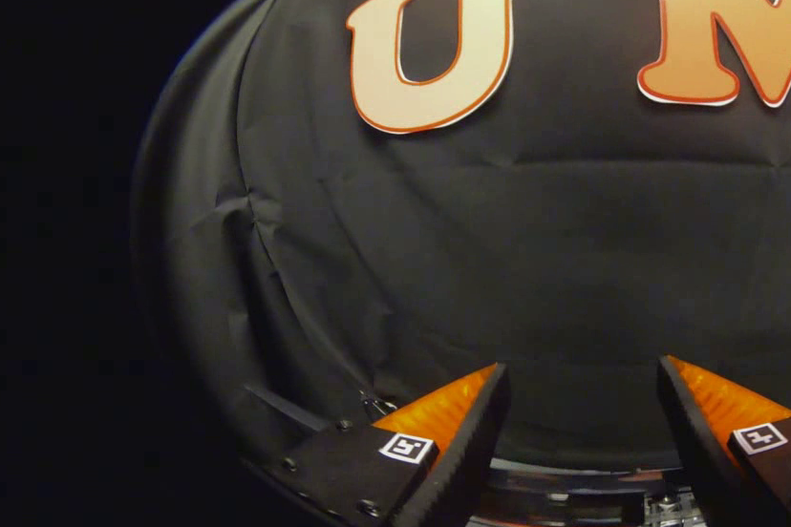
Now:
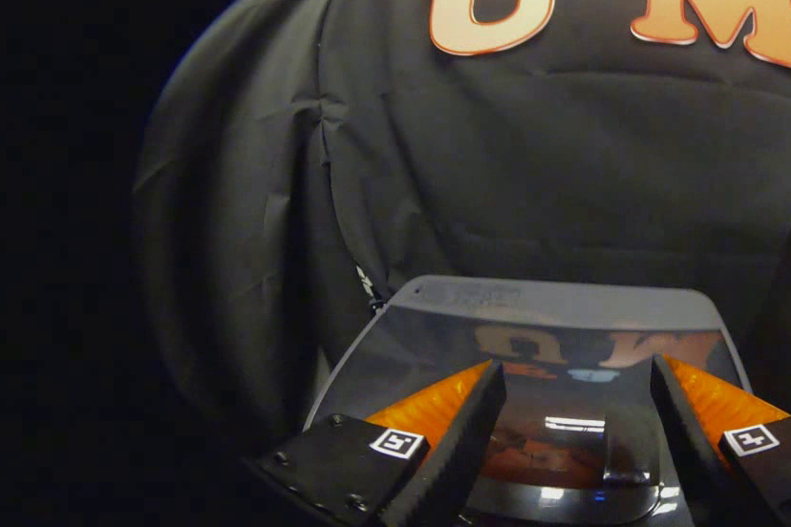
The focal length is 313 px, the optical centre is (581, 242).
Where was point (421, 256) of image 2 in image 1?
[406, 355]
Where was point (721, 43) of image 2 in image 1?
[770, 100]
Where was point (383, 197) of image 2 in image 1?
[347, 302]
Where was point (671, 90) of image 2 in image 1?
[698, 180]
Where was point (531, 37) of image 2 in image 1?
[486, 102]
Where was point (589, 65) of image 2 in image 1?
[576, 145]
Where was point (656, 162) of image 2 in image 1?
[675, 278]
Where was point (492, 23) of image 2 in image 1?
[429, 81]
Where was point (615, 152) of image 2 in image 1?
[620, 269]
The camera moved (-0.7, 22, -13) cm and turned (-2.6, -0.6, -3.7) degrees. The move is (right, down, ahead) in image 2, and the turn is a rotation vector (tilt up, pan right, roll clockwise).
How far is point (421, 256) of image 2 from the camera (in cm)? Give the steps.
In image 1: (406, 355)
Lens distortion: too large to triangulate
Depth by eye ~ 76.3 cm
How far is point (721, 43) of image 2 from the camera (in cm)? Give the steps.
In image 1: (770, 100)
Lens distortion: too large to triangulate
Depth by eye ~ 41.7 cm
